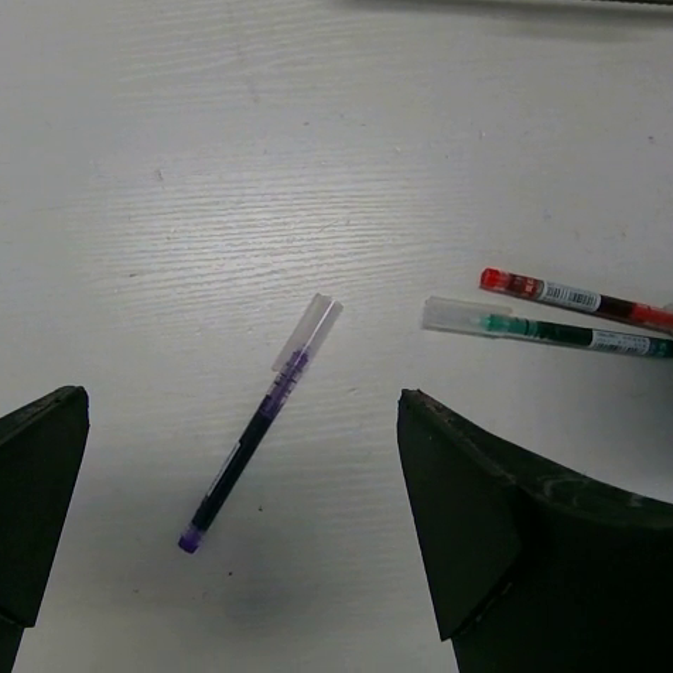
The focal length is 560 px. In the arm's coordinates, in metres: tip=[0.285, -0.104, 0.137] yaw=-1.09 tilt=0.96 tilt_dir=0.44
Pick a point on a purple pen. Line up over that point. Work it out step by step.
Purple pen: at (256, 426)
Where the gripper would land: (233, 391)
Offset right in the picture: about 0.011 m
Offset up in the picture: about -0.017 m
Picture right, in the arm's axes = (cos(yaw), sin(yaw)) = (cos(-1.09), sin(-1.09)) = (0.462, -0.887)
Picture up, in the arm's axes = (-sin(yaw), cos(yaw)) = (0.887, 0.462)
Move = offset right * picture right + offset up * picture up = 0.011 * (0.462, -0.887) + (-0.017) * (0.887, 0.462) = (-0.010, -0.018) m
Target = tip + move = (0.285, -0.104) + (-0.010, -0.018) = (0.275, -0.122) m
Distance to move = sqrt((-0.010)^2 + (-0.018)^2) = 0.021 m
Lined up already (within 0.02 m)? 0.021 >= 0.02, so no
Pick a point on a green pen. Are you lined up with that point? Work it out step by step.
Green pen: at (567, 334)
Where the gripper would land: (233, 391)
Offset right in the picture: about 0.166 m
Offset up in the picture: about 0.028 m
Picture right, in the arm's axes = (cos(yaw), sin(yaw)) = (cos(-1.09), sin(-1.09)) = (0.462, -0.887)
Picture up, in the arm's axes = (-sin(yaw), cos(yaw)) = (0.887, 0.462)
Move = offset right * picture right + offset up * picture up = 0.166 * (0.462, -0.887) + 0.028 * (0.887, 0.462) = (0.102, -0.134) m
Target = tip + move = (0.285, -0.104) + (0.102, -0.134) = (0.387, -0.238) m
Distance to move = sqrt(0.102^2 + (-0.134)^2) = 0.168 m
Lined up (within 0.02 m)? 0.168 >= 0.02, so no
